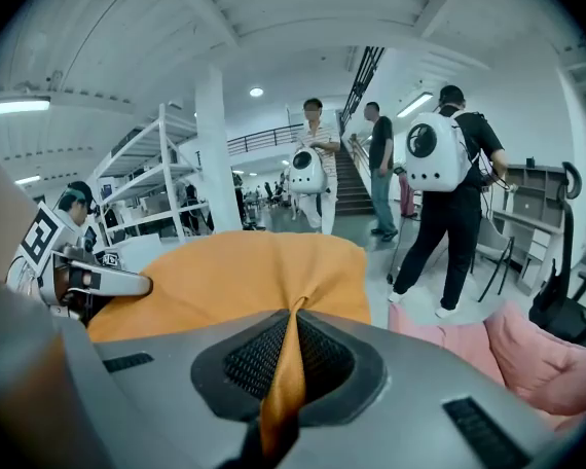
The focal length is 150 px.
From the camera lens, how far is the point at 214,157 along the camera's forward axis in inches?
54.42

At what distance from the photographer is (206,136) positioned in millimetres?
1313

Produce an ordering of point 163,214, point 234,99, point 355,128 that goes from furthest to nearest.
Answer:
point 234,99, point 355,128, point 163,214

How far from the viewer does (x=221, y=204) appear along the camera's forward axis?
60.35 inches

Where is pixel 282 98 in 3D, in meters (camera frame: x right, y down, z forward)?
(-0.455, -5.789, 5.365)

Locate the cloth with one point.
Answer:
[283, 373]

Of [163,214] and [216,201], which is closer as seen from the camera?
[163,214]

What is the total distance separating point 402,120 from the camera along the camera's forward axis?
313.4 centimetres

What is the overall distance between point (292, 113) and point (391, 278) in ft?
25.965

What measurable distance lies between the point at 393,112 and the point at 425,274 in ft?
13.206

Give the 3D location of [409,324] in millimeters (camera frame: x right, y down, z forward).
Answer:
(381, 294, 397)

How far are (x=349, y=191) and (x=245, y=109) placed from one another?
240.85 inches

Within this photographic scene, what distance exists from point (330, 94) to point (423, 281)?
296.84 inches

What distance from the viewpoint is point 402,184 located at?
100.37 inches

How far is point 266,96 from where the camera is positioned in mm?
5185

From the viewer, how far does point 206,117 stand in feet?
4.119

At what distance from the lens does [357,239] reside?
195.8 cm

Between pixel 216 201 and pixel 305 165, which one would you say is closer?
pixel 305 165
